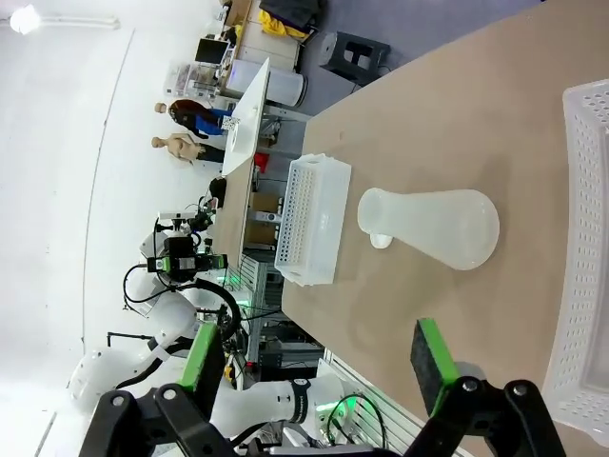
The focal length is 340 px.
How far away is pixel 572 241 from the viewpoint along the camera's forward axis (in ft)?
0.734

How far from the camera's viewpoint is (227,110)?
4332 millimetres

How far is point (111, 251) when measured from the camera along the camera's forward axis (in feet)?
13.969

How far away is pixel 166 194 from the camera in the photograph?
447.5 centimetres

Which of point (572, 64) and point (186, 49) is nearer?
point (572, 64)

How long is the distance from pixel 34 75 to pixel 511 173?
17.954ft

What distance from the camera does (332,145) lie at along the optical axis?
2.795ft

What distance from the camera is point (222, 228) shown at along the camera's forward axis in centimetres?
233.3

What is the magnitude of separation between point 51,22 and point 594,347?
5832 mm

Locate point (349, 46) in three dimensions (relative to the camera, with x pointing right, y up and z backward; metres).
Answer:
(0.309, 1.311, -2.167)

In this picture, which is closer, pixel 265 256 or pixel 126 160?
pixel 265 256

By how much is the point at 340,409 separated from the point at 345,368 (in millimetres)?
115

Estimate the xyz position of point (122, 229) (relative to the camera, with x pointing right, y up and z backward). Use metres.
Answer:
(-2.516, 0.045, -4.285)

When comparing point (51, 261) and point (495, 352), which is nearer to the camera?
point (495, 352)

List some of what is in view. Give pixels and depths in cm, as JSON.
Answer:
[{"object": "white basket", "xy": [583, 238], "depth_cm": 22.6}]

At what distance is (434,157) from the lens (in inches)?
19.86

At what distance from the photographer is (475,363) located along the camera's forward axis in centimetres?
37.9

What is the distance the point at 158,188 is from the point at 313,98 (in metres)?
2.454
